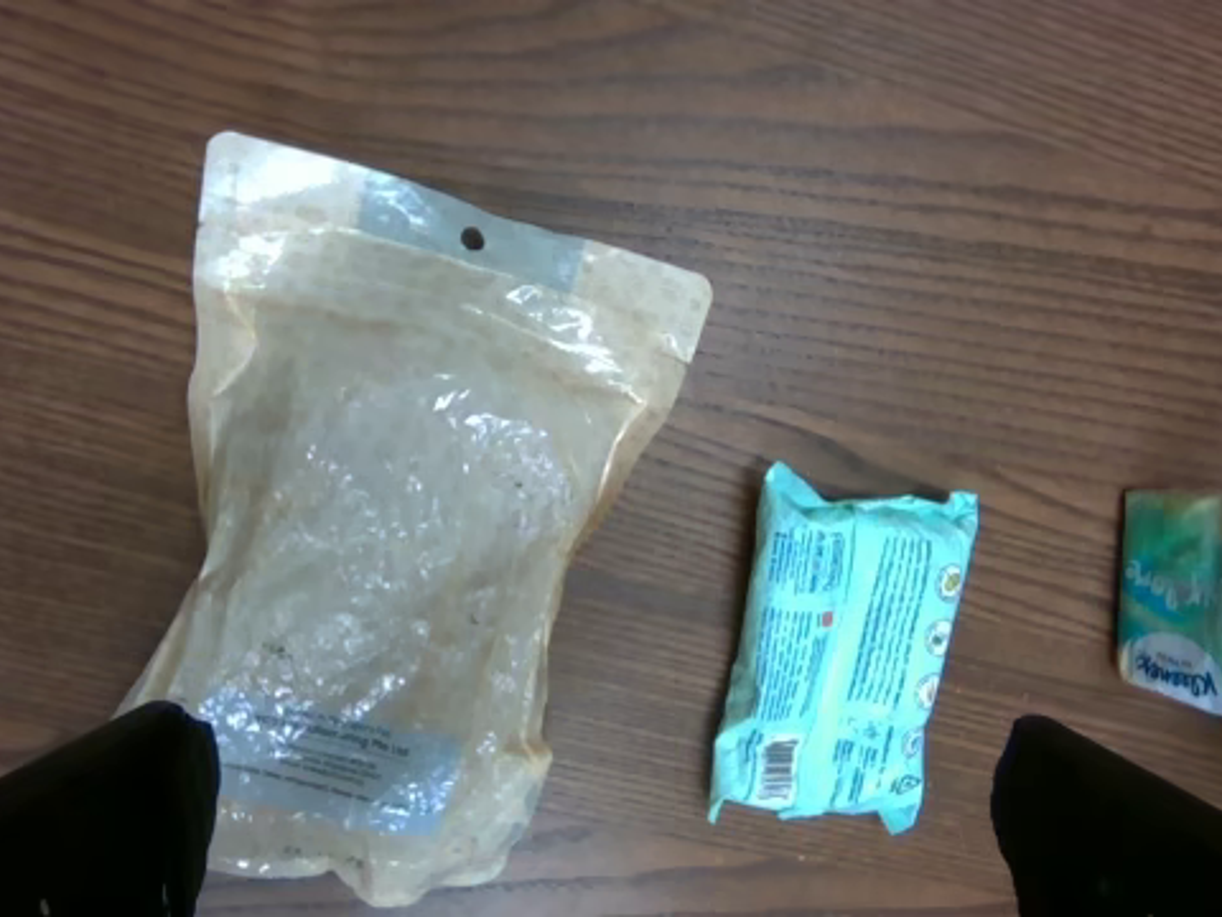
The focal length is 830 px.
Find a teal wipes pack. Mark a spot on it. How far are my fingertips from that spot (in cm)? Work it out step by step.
Where the fingertips would meet: pixel (586, 753), depth ≈ 9.5 cm
Teal wipes pack: pixel (861, 559), depth ≈ 27.5 cm
Ahead = object depth - fingertip depth = 27.5 - 9.5 = 18.0 cm
Right of the fingertips ≈ 9.0 cm
Down from the fingertips ≈ -0.1 cm
Straight-line distance = sqrt(ahead^2 + right^2 + down^2) = sqrt(18.0^2 + 9.0^2 + (-0.1)^2) = 20.1 cm
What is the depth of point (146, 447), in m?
0.270
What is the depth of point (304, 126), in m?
0.269
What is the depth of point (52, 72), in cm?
25.7
